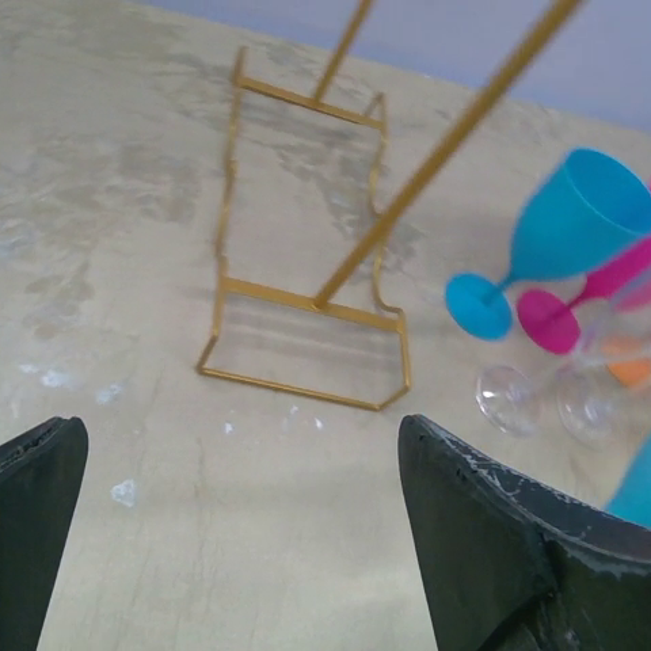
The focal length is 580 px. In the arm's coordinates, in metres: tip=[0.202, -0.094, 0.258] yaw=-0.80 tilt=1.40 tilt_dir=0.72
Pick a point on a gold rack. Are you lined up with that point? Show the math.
Gold rack: at (275, 297)
Going straight down, the gripper lands at: (132, 582)
Gap right in the image ~ 0.074 m
Gap up in the image ~ 0.189 m
Image right, in the arm's axes = (cos(yaw), sin(yaw)) = (cos(-0.80), sin(-0.80)) = (0.697, -0.717)
Image up, in the arm's axes = (-sin(yaw), cos(yaw)) = (0.717, 0.697)
Move = gap right * image right + gap up * image up = 0.074 * (0.697, -0.717) + 0.189 * (0.717, 0.697) = (0.187, 0.079) m
Target = tip + move = (0.202, -0.094) + (0.187, 0.079) = (0.389, -0.015) m
Length of the move = sqrt(0.187**2 + 0.079**2) = 0.203 m
Lined up (within 0.02 m)? 0.203 >= 0.02, so no
